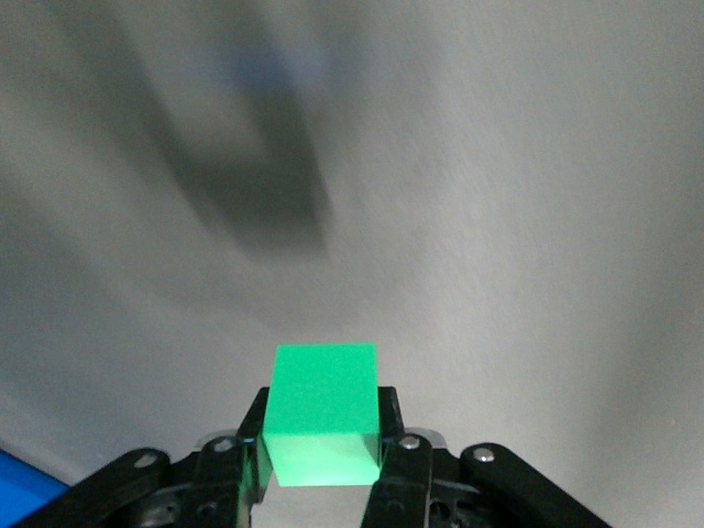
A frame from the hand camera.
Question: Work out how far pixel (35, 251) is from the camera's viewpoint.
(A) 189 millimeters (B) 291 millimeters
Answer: A

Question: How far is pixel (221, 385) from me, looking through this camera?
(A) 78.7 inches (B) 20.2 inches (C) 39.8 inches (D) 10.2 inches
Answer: D

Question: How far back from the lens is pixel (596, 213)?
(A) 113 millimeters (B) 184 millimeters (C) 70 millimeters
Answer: B

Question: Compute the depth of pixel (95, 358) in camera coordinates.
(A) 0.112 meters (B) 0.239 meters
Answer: B

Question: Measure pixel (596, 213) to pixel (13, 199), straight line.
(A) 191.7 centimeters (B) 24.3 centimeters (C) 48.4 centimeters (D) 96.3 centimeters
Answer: B

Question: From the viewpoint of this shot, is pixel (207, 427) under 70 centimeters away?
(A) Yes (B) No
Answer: A

